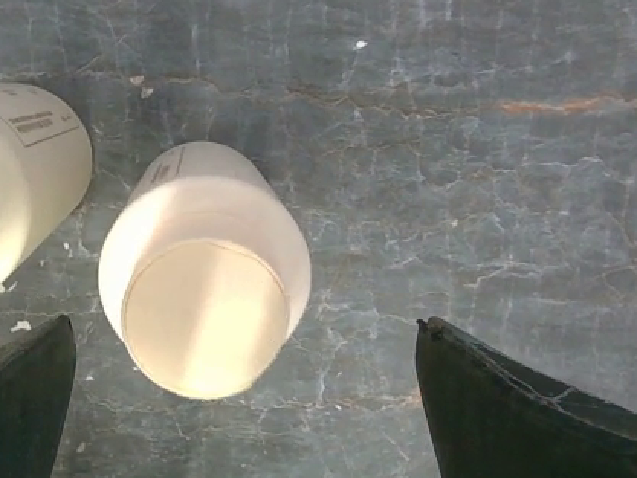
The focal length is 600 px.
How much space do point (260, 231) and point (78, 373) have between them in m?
0.197

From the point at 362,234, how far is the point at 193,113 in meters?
0.109

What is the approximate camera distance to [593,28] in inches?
12.68

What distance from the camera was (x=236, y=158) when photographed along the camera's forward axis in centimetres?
26.0

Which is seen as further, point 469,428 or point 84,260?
point 84,260

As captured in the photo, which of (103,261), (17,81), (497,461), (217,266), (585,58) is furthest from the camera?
(585,58)

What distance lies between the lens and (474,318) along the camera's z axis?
0.352 metres

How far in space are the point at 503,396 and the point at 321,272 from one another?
22.8 centimetres

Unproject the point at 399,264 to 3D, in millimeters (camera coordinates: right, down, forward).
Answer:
(44, 15, 335)

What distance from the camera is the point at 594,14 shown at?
0.321 m

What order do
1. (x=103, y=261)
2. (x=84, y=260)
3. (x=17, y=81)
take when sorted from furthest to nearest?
(x=84, y=260) → (x=17, y=81) → (x=103, y=261)

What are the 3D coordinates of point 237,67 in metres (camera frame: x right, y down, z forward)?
(-0.040, -0.083, 0.293)

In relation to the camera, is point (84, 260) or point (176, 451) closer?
point (84, 260)

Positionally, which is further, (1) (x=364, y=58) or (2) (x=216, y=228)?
(1) (x=364, y=58)

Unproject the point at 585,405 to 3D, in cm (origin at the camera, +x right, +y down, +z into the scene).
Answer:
(4.1, 2.6, 9.6)

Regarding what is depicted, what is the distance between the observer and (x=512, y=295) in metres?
0.353

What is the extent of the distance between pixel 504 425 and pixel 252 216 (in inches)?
3.95

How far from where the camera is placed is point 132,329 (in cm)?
15.7

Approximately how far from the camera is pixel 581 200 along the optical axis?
13.62 inches

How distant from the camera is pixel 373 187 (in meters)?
0.321

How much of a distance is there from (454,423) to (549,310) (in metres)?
0.257

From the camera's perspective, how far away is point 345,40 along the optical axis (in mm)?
300

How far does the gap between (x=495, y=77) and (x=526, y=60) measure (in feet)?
0.057
